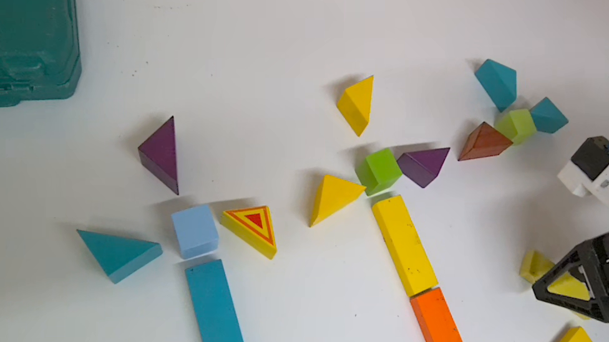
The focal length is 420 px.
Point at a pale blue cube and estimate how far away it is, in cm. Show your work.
Location: (195, 230)
Edge pixels: (189, 208), (203, 255)
Size in the image = sqrt((203 - 189)**2 + (255 - 208)**2) = 49 px
Real size ~ 3.7 cm
Depth = focal length * real size / size in the image = 420 * 3.7 / 49 = 31.7 cm
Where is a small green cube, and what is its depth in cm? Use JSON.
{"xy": [516, 124], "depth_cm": 48.1}
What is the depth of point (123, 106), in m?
0.372
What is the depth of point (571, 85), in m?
0.580
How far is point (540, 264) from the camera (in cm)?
44.8
